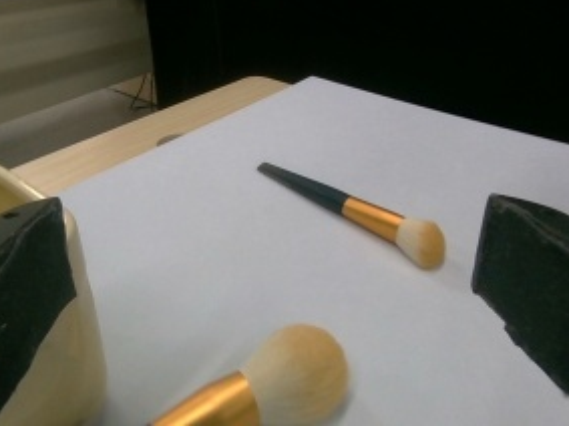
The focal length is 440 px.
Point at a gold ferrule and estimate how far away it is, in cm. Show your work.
Location: (372, 218)
Endpoints: (345, 203), (397, 229)
Span in pixels = √((397 − 345)² + (229 − 203)²) = 58 px
Real span ≈ 4.3 cm
Depth = focal length × real span / span in pixels = 440 × 4.3 / 58 = 32.6 cm
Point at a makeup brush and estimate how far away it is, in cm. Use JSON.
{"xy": [415, 234], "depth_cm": 29.9}
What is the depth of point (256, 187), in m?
0.382
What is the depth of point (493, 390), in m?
0.225
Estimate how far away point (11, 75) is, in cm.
141.0
